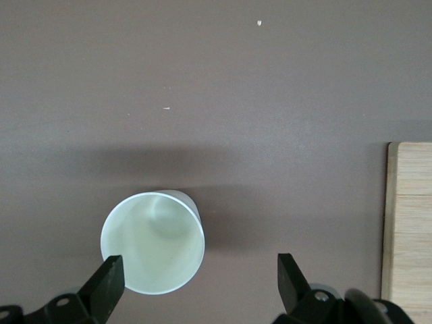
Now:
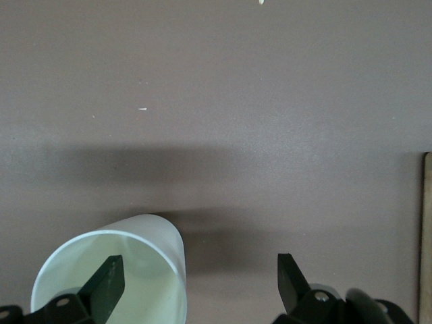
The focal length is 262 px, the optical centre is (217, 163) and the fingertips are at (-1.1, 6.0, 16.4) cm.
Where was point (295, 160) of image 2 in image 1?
[285, 148]
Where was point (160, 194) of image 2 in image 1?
[180, 174]
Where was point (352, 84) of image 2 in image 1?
[331, 88]
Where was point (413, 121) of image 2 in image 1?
[379, 117]
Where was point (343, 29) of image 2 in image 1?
[323, 44]
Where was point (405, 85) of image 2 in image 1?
[373, 89]
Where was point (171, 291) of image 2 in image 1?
[190, 245]
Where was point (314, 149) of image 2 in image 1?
[301, 139]
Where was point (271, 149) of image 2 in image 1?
[267, 139]
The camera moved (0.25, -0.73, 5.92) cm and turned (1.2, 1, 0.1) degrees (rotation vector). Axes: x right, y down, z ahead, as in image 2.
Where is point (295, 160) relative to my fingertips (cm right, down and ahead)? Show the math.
Same point in image 1: (285, 148)
Lens distortion: small
With the camera's turn undone = (285, 148) rotated by (-1.2, -1, -0.1) degrees = (280, 153)
Disparity in x = 280 - 295 = -15 px
Pixels from centre = 280 - 217 = 63 px
Depth = (focal length × move right - pixels from centre × move ahead) / disparity = (262 × 0.25 - 63 × 5.92) / (-15) = (65.5 - 372.96) / (-15) = -307.46 / (-15) = 20.5 cm
Right of the camera = (x - centre x) × depth / focal length = (295 - 217) × 20.5 / 262 = 6.1 cm
Down from the camera = (y - centre y) × depth / focal length = (160 - 163) × 20.5 / 262 = -0.2 cm
From the fingertips = (right, down, depth) - fingertips = (6.1, -0.2, 20.5) - (-1.1, 6.0, 16.4) = (7.2, -6.2, 4.1) cm
If I closed now, would that point be between the fingertips? no
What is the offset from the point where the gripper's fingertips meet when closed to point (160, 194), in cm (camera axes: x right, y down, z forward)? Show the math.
Same point in image 1: (180, 174)
Lens distortion: small
With the camera's turn undone = (180, 174) rotated by (-1.2, -1, -0.1) degrees = (175, 180)
Disparity in x = 175 - 160 = 15 px
Pixels from centre = 175 - 217 = -42 px
Depth = (focal length × move right - pixels from centre × move ahead) / disparity = (262 × 0.25 - (-42) × 5.92) / 15 = (65.5 - (-248.64)) / 15 = 314.14 / 15 = 20.9 cm
Right of the camera = (x - centre x) × depth / focal length = (160 - 217) × 20.9 / 262 = -4.5 cm
Down from the camera = (y - centre y) × depth / focal length = (194 - 163) × 20.9 / 262 = 2.5 cm
From the fingertips = (right, down, depth) - fingertips = (-4.5, 2.5, 20.9) - (-1.1, 6.0, 16.4) = (-3.4, -3.5, 4.5) cm
If I closed now, would that point be between the fingertips? no
